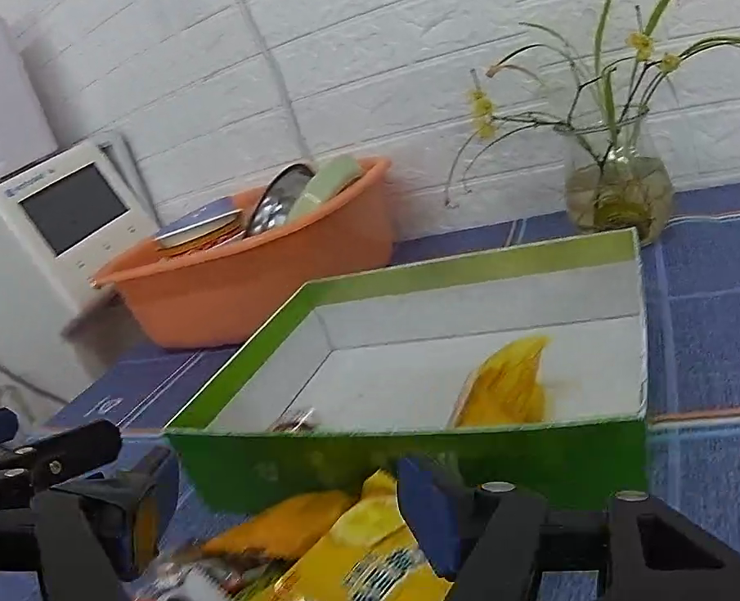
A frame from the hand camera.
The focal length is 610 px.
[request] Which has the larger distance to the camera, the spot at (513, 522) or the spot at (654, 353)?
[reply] the spot at (654, 353)
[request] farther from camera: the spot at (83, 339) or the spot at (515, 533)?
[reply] the spot at (83, 339)
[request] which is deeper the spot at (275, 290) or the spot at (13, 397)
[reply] the spot at (13, 397)
